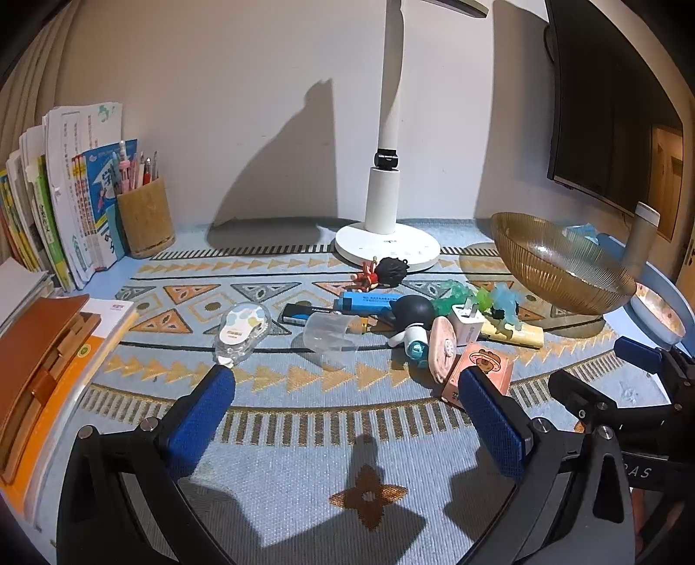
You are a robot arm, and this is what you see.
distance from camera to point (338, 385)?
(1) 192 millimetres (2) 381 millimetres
1
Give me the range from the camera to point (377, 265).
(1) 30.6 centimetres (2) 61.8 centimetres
1
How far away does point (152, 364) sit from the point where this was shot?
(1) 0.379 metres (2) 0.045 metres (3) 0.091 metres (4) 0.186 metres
4
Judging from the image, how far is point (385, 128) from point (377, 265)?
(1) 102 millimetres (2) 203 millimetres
2
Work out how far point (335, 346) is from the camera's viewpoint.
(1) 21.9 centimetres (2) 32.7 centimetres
1
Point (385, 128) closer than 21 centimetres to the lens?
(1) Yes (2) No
2
